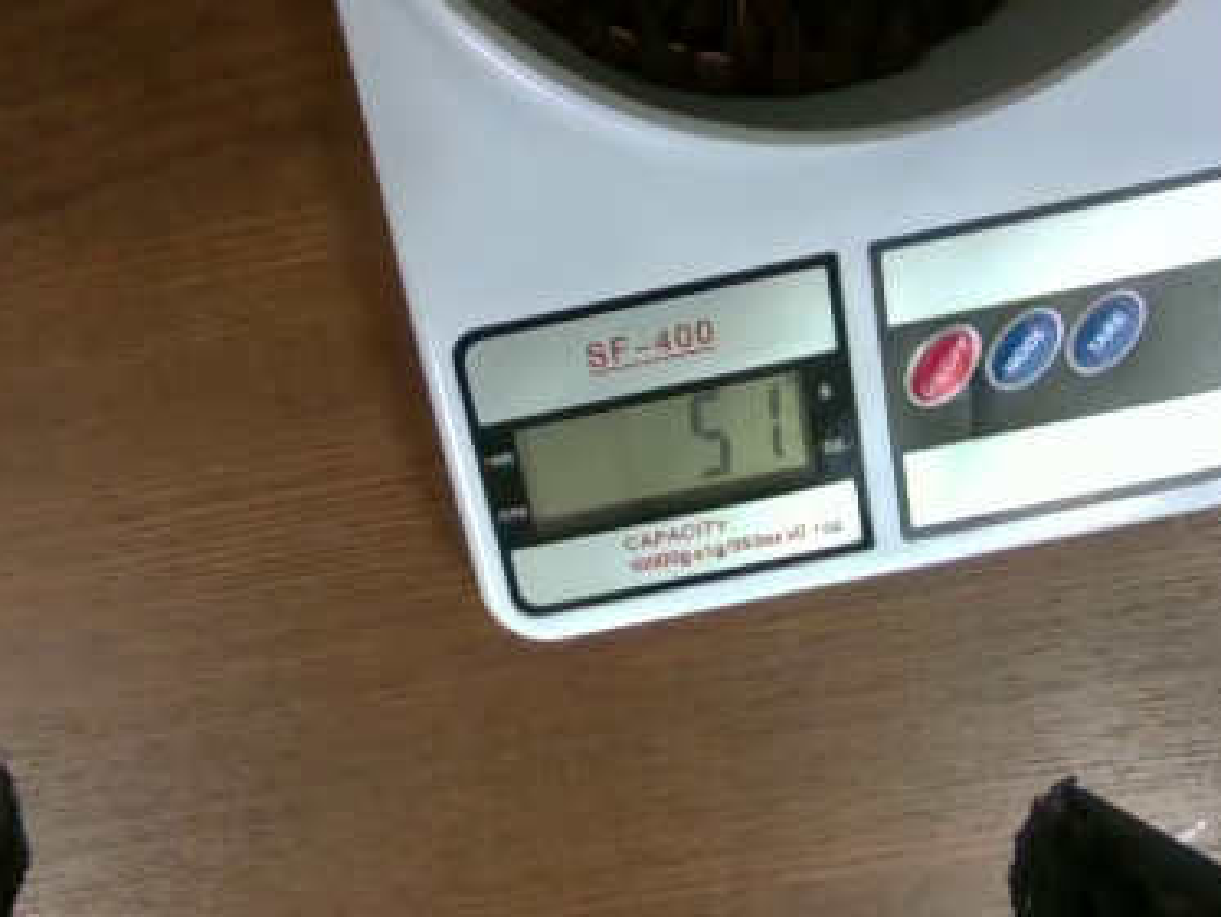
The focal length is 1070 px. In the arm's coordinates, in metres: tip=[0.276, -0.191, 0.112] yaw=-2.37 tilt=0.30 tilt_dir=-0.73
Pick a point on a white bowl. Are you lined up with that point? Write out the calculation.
White bowl: at (1144, 18)
Where the gripper would land: (546, 557)
Gap right in the picture: about 0.067 m
Gap up in the picture: about 0.079 m
Picture right, in the arm's axes = (cos(yaw), sin(yaw)) = (cos(-2.37), sin(-2.37)) = (-0.717, -0.697)
Picture up, in the arm's axes = (-sin(yaw), cos(yaw)) = (0.697, -0.717)
Move = gap right * picture right + gap up * picture up = 0.067 * (-0.717, -0.697) + 0.079 * (0.697, -0.717) = (0.007, -0.103) m
New position = tip + move = (0.276, -0.191) + (0.007, -0.103) = (0.283, -0.294) m
Length of the move = sqrt(0.007^2 + (-0.103)^2) = 0.103 m
Lined up (within 0.02 m)? 0.103 >= 0.02, so no
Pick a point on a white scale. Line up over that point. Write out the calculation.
White scale: at (803, 296)
Where the gripper would land: (546, 557)
Gap right in the picture: about 0.045 m
Gap up in the picture: about 0.049 m
Picture right, in the arm's axes = (cos(yaw), sin(yaw)) = (cos(-2.37), sin(-2.37)) = (-0.717, -0.697)
Picture up, in the arm's axes = (-sin(yaw), cos(yaw)) = (0.697, -0.717)
Move = gap right * picture right + gap up * picture up = 0.045 * (-0.717, -0.697) + 0.049 * (0.697, -0.717) = (0.002, -0.066) m
New position = tip + move = (0.276, -0.191) + (0.002, -0.066) = (0.278, -0.257) m
Length of the move = sqrt(0.002^2 + (-0.066)^2) = 0.066 m
Lined up to begin with (within 0.02 m)? 0.066 >= 0.02, so no
